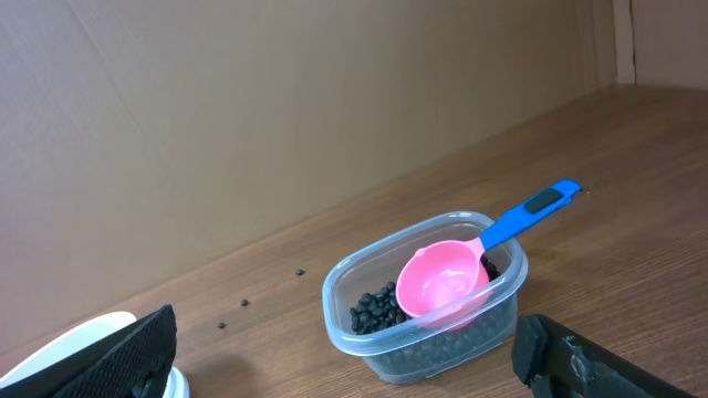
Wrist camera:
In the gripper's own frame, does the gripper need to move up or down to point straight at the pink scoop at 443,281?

down

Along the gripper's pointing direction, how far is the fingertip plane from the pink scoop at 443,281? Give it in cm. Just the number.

17

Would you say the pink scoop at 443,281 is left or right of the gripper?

right

